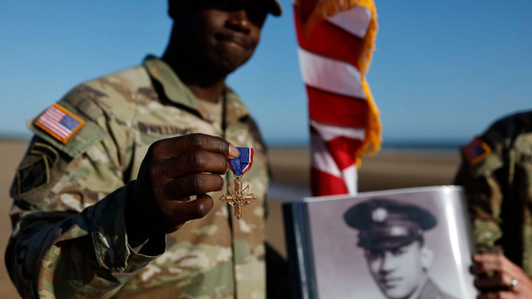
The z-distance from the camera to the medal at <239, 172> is 594 mm.
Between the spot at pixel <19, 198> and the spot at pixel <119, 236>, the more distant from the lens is the spot at pixel <19, 198>.
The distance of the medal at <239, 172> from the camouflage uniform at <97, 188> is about 403 mm.
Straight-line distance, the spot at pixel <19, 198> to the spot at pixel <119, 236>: 342 mm.
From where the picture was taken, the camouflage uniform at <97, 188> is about 891 mm away.
